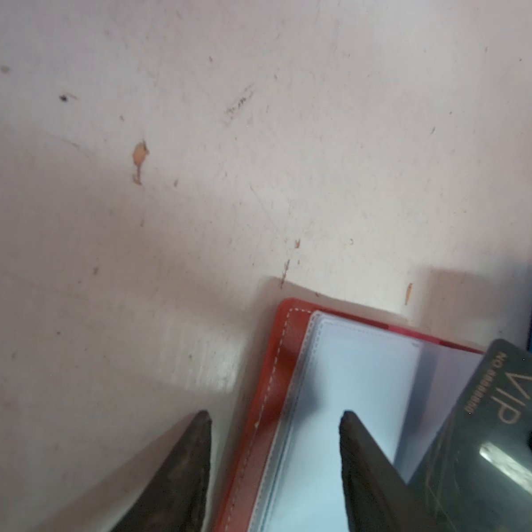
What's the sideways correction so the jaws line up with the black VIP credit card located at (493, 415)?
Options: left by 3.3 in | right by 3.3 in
right by 3.3 in

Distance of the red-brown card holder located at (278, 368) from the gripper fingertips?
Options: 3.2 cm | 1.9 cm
1.9 cm

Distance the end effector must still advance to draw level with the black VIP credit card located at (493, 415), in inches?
0.5 in

